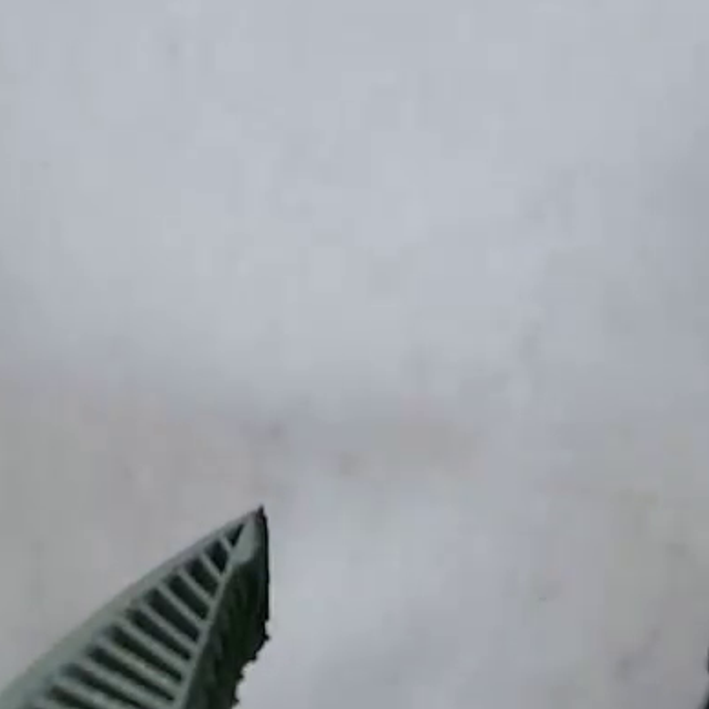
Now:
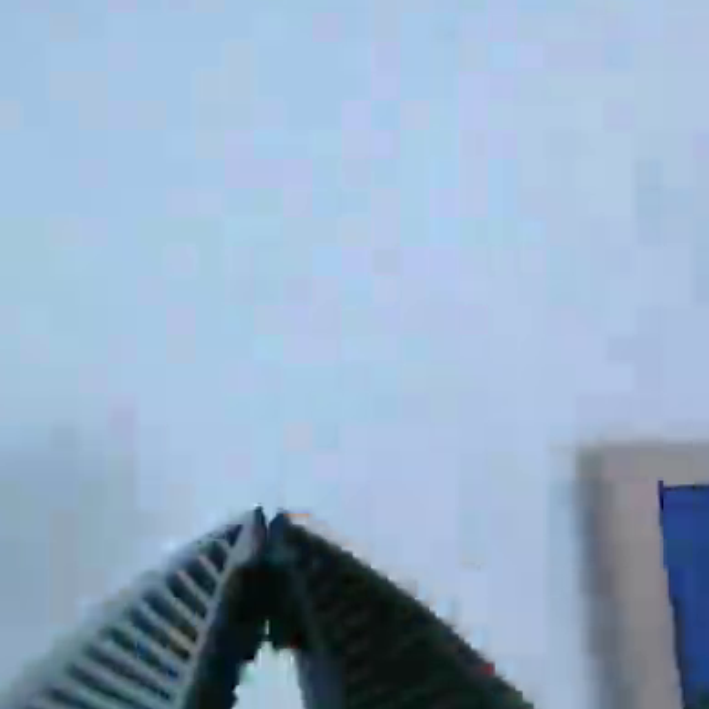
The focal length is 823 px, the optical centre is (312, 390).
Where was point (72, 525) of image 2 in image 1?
[210, 506]
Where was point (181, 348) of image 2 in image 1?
[367, 330]
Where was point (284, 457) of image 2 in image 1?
[462, 483]
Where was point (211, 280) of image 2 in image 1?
[415, 257]
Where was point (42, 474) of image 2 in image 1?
[187, 440]
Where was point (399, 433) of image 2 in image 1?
[598, 485]
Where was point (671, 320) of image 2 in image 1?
out of view
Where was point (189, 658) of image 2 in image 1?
on the gripper
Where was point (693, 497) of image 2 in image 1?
out of view
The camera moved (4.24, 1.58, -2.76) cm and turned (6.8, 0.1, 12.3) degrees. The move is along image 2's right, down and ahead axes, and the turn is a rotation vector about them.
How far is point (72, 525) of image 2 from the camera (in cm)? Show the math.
Same point in image 1: (210, 506)
Lens distortion: small
With the camera's turn undone = (210, 506) rotated by (-6.8, -0.1, -12.3) degrees = (244, 627)
Disparity in x = 244 - 72 = 172 px
Pixels from centre = 244 - 312 = -68 px
Depth = (focal length × move right - pixels from centre × move ahead) / disparity = (823 × 4.24 - (-68) × (-2.76)) / 172 = (3489.52 - 187.68) / 172 = 3301.84 / 172 = 19.2 cm
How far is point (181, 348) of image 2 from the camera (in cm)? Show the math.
Same point in image 1: (367, 330)
Lens distortion: small
With the camera's turn undone = (367, 330) rotated by (-6.8, -0.1, -12.3) degrees = (362, 417)
Disparity in x = 362 - 181 = 181 px
Pixels from centre = 362 - 312 = 50 px
Depth = (focal length × move right - pixels from centre × move ahead) / disparity = (823 × 4.24 - 50 × (-2.76)) / 181 = (3489.52 - (-138)) / 181 = 3627.52 / 181 = 20.0 cm
